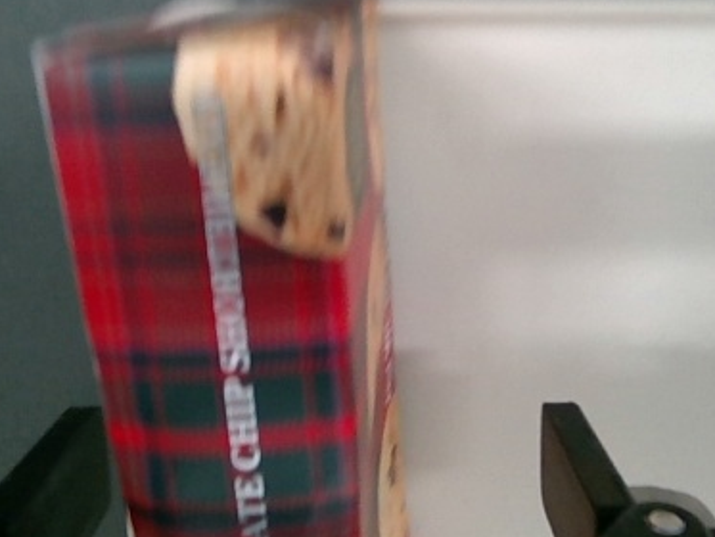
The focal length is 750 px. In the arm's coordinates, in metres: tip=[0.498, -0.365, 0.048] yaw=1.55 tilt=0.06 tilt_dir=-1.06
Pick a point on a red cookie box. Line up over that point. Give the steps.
Red cookie box: at (246, 353)
Where the gripper would land: (318, 407)
Gap right in the image ≈ -0.003 m
Gap up in the image ≈ 0.036 m
Image right, in the arm's axes = (cos(yaw), sin(yaw)) = (cos(1.55), sin(1.55)) = (0.021, 1.000)
Image up, in the arm's axes = (-sin(yaw), cos(yaw)) = (-1.000, 0.021)
Move = gap right × image right + gap up × image up = -0.003 × (0.021, 1.000) + 0.036 × (-1.000, 0.021) = (-0.036, -0.002) m
New position = tip + move = (0.498, -0.365) + (-0.036, -0.002) = (0.462, -0.367) m
Length of the move = √((-0.036)² + (-0.002)²) = 0.036 m
Lined up to begin with (within 0.02 m)? 0.036 ≥ 0.02, so no
